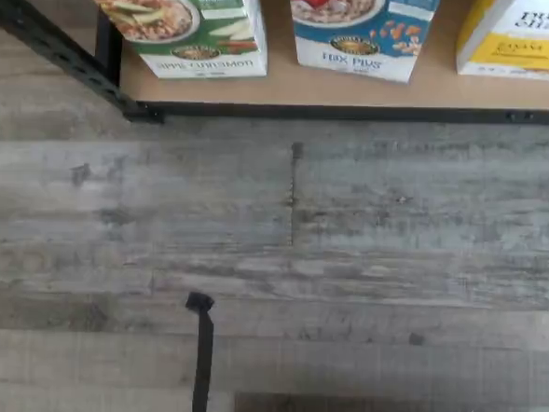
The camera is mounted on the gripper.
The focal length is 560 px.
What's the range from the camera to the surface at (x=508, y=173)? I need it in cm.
68.5 centimeters

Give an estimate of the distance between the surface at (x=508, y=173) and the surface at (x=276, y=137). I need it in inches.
11.4 inches

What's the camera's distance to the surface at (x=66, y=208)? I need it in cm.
74.4 centimeters

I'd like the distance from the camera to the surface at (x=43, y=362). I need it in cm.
73.0 centimeters

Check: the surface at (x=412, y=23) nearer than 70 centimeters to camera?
yep

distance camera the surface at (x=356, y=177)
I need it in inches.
27.7 inches

